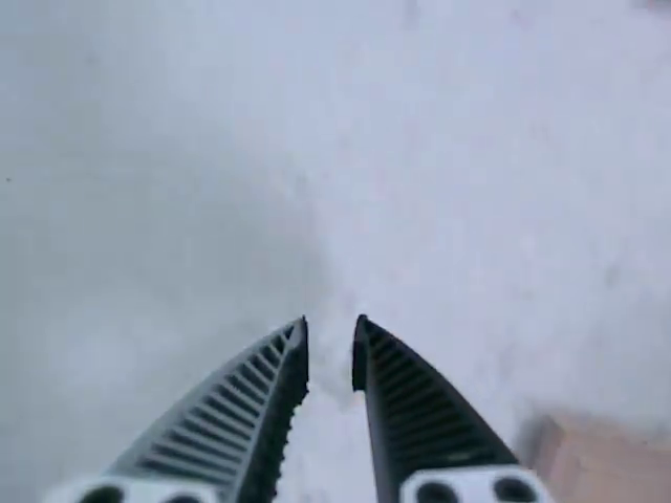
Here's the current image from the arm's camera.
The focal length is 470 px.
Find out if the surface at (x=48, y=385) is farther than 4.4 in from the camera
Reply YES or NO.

YES

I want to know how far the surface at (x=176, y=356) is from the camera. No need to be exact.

The camera depth at the surface at (x=176, y=356) is 6 in.

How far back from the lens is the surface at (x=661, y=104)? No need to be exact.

Judging by eye, the surface at (x=661, y=104) is 5 in from the camera.

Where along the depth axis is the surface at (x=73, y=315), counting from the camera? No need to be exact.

From where the picture was taken, the surface at (x=73, y=315) is about 6 in away.

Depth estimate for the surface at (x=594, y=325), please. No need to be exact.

The surface at (x=594, y=325) is at a depth of 5 in.

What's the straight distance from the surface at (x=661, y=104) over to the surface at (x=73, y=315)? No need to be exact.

The vector from the surface at (x=661, y=104) to the surface at (x=73, y=315) has a length of 7 in.

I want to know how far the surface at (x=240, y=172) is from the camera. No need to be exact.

The surface at (x=240, y=172) is at a depth of 5 in.

